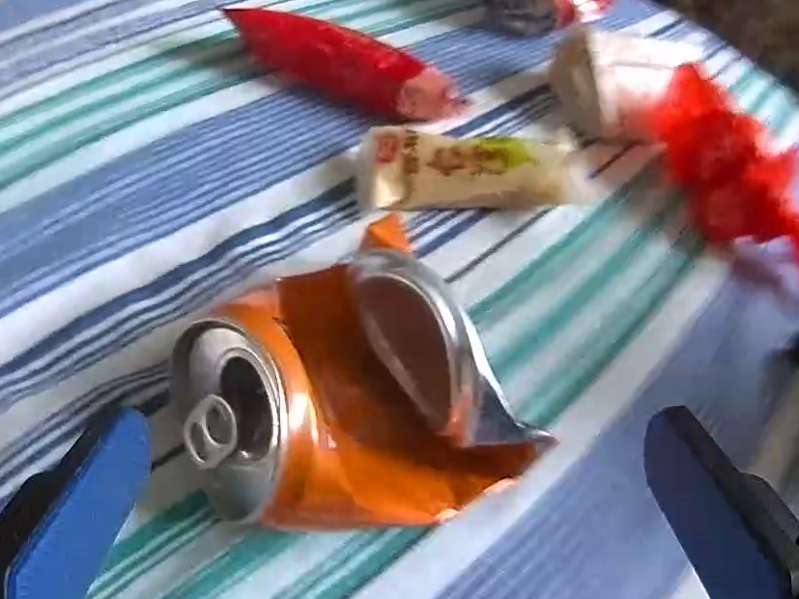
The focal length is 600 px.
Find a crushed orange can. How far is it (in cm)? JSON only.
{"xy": [260, 423], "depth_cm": 12.4}
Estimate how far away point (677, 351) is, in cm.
20.3
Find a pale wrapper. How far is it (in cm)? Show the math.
Position in the image: (468, 172)
Opposite edges: (356, 169), (585, 169)
Apparent size = 585 − 356 = 229 px
Physical size ≈ 8.9 cm
Distance from the camera = focal length × physical size / apparent size = 600 × 8.9 / 229 = 23.3 cm
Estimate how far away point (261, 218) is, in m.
0.212
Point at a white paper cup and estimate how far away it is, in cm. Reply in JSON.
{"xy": [603, 75], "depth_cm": 27.1}
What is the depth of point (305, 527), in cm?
12.7
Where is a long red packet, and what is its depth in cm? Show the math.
Position in the image: (347, 61)
Opposite edges: (327, 100), (354, 29)
Apparent size = √((354 − 327)² + (100 − 29)²) = 76 px
Physical size ≈ 3.4 cm
Distance from the camera = focal length × physical size / apparent size = 600 × 3.4 / 76 = 26.8 cm
